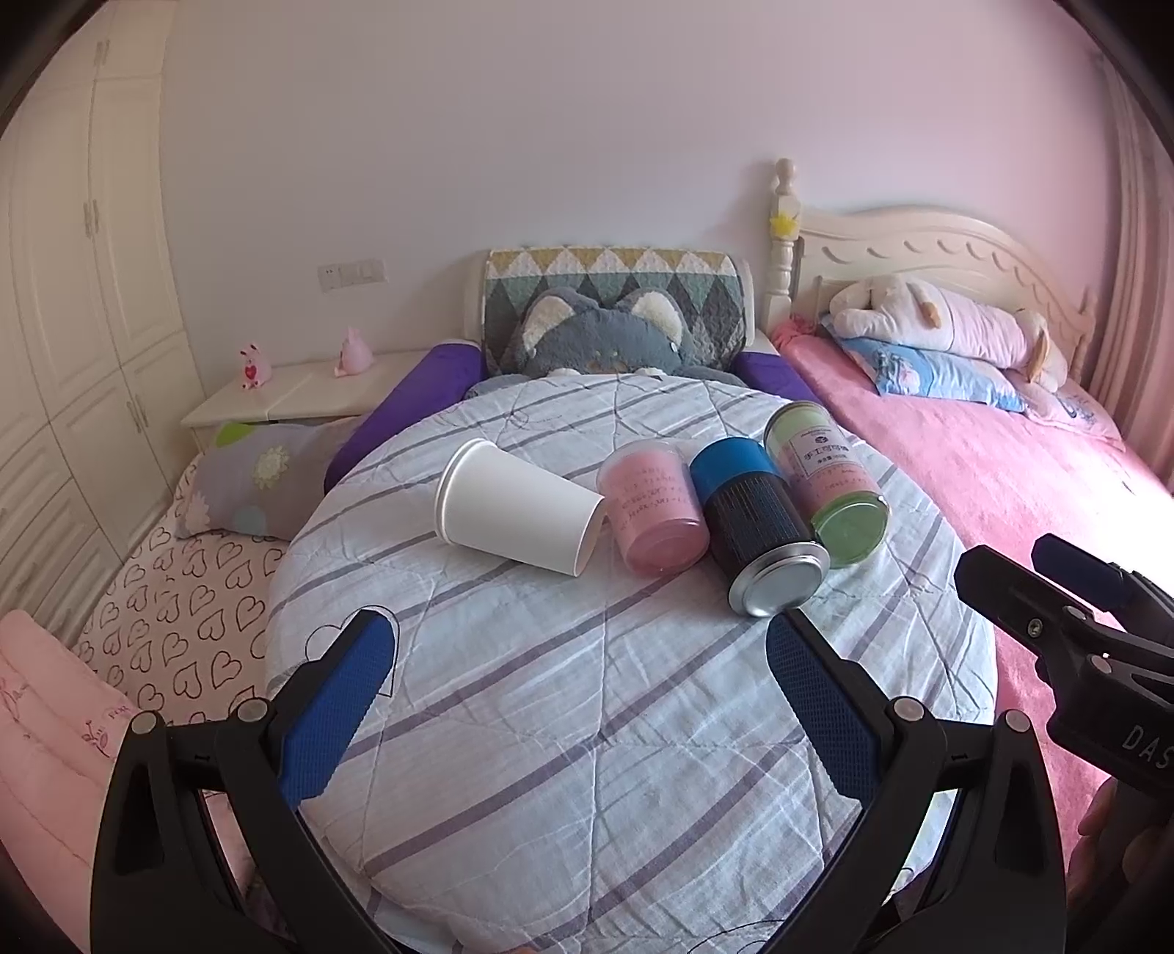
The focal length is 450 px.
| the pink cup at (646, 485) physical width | 5.5 centimeters |
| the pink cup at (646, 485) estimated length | 8.8 centimeters |
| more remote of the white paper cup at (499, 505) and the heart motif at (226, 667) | the heart motif |
